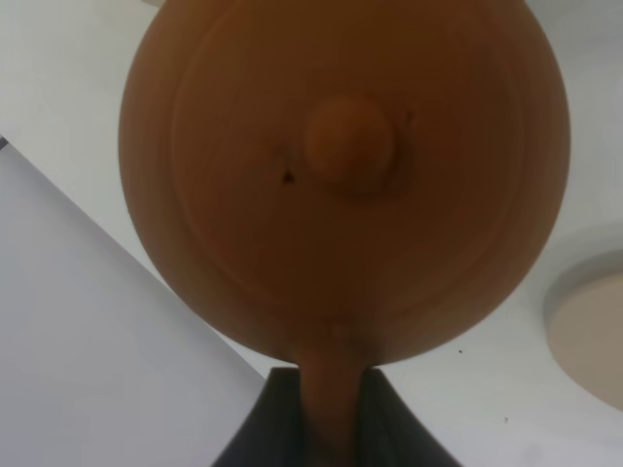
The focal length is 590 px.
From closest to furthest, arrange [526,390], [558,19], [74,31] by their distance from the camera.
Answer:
1. [558,19]
2. [74,31]
3. [526,390]

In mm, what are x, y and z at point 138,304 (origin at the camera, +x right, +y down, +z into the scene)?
(-106, 45, 368)

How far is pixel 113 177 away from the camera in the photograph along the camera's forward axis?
1.026ft

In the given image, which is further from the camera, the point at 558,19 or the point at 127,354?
the point at 127,354

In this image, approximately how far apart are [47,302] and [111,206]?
0.073 meters

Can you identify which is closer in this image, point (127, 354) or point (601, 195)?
point (601, 195)

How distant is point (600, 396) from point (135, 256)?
0.845 ft

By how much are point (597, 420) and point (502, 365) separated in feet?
0.200

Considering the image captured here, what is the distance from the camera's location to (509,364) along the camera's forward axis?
0.309 metres

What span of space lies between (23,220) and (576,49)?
0.295 m

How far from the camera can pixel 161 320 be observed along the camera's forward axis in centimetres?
37.5

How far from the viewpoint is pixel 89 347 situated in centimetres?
36.2

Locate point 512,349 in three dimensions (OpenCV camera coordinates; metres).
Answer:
(0.101, 0.059, 0.298)

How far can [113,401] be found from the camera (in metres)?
0.372

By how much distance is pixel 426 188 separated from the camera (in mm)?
96

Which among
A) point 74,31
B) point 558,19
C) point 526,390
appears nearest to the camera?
point 558,19

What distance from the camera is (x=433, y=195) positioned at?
0.096 metres

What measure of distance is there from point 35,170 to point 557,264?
273 millimetres

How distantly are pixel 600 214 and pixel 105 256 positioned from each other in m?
0.266

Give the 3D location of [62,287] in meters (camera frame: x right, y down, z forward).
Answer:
(-0.145, 0.033, 0.351)

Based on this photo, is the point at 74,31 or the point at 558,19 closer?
the point at 558,19

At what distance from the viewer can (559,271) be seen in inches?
9.85

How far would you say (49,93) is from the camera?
0.283 meters
